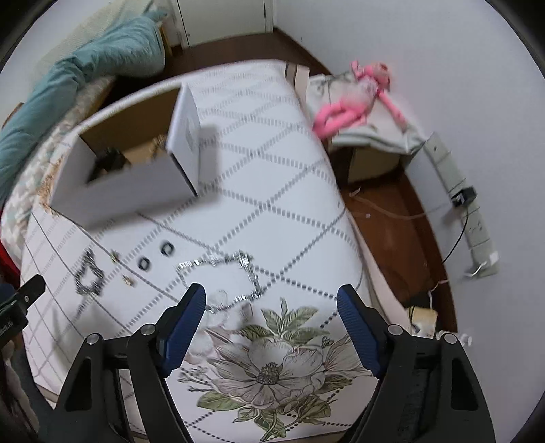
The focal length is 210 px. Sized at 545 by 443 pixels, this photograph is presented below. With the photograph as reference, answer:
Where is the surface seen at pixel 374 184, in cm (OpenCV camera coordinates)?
(38.2, -17.5, 69.6)

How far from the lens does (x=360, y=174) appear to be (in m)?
0.608

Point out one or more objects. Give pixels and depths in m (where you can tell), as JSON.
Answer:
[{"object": "white door", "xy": [221, 17]}, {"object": "white diamond-patterned cloth", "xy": [272, 170], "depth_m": 0.210}, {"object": "pink plush toy", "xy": [354, 99], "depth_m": 0.556}, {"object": "power strip", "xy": [473, 211]}]

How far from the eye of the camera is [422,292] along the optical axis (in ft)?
1.776

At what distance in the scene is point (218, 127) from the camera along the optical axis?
0.238 m

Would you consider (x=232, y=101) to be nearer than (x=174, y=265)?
No

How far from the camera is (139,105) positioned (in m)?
0.180

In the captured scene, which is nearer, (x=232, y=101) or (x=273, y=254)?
(x=273, y=254)

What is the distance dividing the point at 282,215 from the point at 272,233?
2.0cm

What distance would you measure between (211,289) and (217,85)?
1.026 feet

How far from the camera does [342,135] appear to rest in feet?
1.573

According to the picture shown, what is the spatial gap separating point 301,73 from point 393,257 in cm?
59.2

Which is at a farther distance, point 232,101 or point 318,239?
point 232,101

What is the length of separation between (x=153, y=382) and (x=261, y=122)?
0.872 feet

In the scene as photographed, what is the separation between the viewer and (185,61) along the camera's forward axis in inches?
46.65

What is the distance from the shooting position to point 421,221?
0.593 meters

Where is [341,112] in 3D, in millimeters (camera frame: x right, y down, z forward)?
(239, -402, 600)

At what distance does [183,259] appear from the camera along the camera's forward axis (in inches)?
7.06
